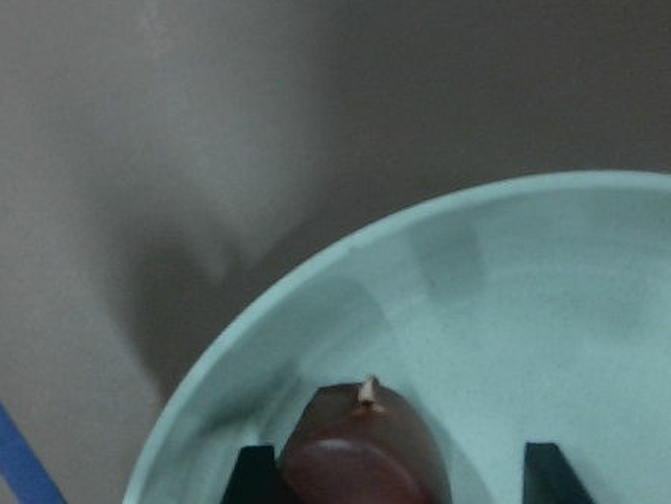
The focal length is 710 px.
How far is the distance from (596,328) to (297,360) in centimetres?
6.9

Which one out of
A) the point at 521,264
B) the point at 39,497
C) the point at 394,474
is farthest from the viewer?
the point at 39,497

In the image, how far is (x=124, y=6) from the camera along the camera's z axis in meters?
0.15

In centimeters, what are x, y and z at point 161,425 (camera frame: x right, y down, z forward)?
(-3.6, 3.5, 14.7)

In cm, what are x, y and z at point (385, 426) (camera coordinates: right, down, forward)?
(1.0, 3.6, 14.6)

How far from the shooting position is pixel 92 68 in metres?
0.15

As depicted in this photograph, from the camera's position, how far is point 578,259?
15.7 centimetres

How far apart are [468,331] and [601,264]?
0.03 m

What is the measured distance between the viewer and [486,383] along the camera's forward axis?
0.547ft

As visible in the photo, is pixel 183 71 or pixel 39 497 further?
pixel 39 497

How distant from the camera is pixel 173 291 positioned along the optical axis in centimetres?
16.6

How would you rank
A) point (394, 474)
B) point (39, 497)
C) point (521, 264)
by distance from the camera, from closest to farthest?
point (394, 474) → point (521, 264) → point (39, 497)

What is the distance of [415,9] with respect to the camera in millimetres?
150

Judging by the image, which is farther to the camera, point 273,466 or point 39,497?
point 39,497

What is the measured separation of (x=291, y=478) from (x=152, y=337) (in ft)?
0.17

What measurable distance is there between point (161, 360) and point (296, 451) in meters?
0.05

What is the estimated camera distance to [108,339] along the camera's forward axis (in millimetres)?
169

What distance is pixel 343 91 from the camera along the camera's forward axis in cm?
15.4

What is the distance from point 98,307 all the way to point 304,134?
2.47 inches

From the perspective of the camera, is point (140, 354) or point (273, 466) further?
point (140, 354)

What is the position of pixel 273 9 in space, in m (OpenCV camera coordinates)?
(-0.013, -0.052, 0.150)

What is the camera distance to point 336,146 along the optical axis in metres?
0.16

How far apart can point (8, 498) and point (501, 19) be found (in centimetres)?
16.4
